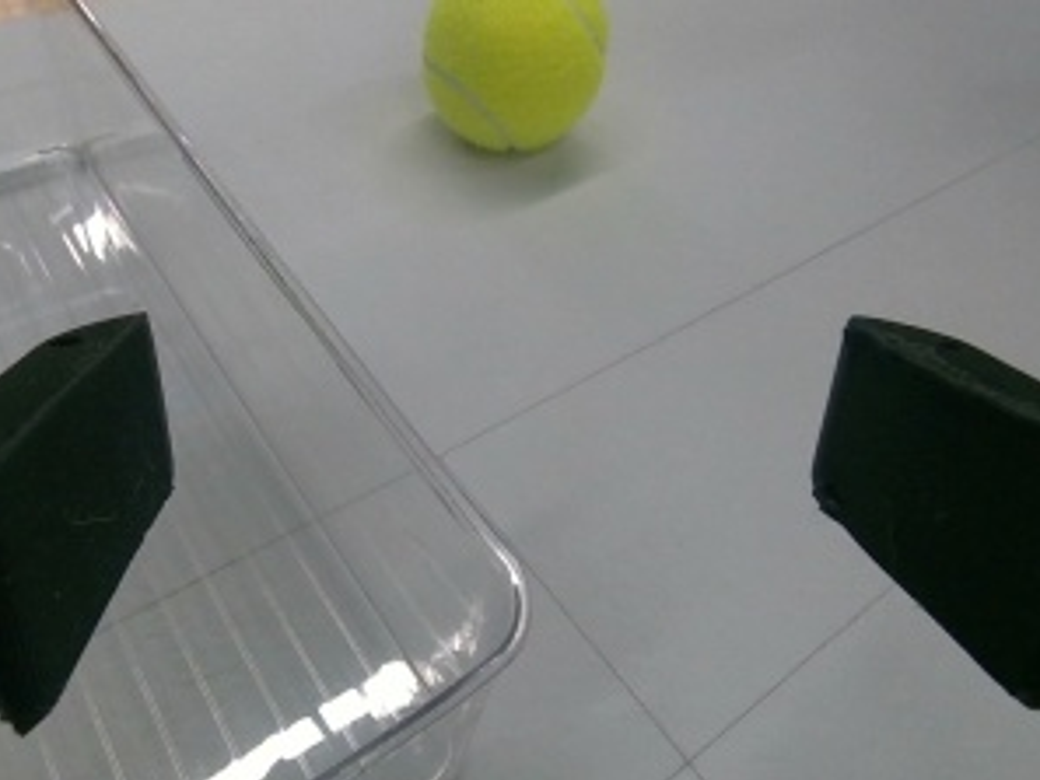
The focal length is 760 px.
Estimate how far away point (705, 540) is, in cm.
18.8
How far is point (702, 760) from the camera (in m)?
0.155
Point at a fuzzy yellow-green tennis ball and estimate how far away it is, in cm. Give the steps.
Location: (512, 50)
Edge pixels: (425, 75), (600, 75)
Size in the image = 600 - 425 = 175 px
Actual size ≈ 6.0 cm
Distance from the camera = focal length × actual size / size in the image = 760 × 6.0 / 175 = 26.1 cm
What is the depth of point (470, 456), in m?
0.197
